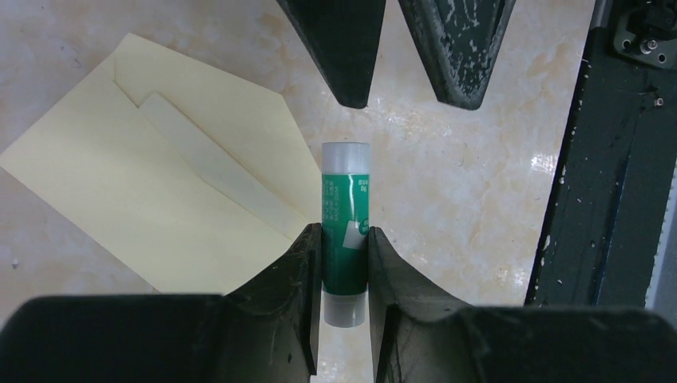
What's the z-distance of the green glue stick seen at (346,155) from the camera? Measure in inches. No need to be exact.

About 5 in.

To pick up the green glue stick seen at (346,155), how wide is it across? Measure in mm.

About 17 mm.

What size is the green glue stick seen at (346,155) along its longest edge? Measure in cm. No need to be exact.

About 7 cm.

